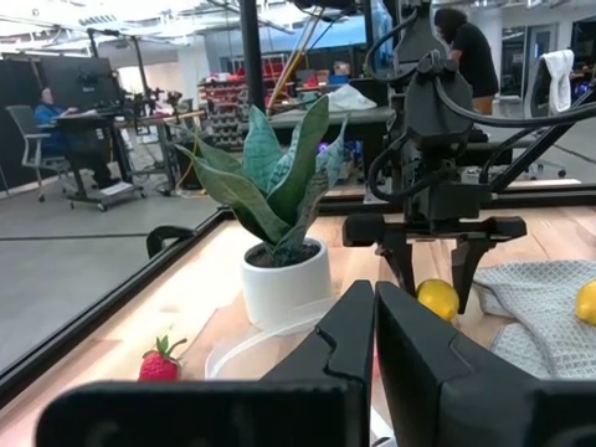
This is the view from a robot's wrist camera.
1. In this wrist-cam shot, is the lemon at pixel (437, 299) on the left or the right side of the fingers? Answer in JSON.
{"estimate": "right"}
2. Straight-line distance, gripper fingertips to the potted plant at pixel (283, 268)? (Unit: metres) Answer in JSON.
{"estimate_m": 0.290}
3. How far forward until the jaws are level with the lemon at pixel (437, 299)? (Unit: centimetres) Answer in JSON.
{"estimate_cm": 22.5}
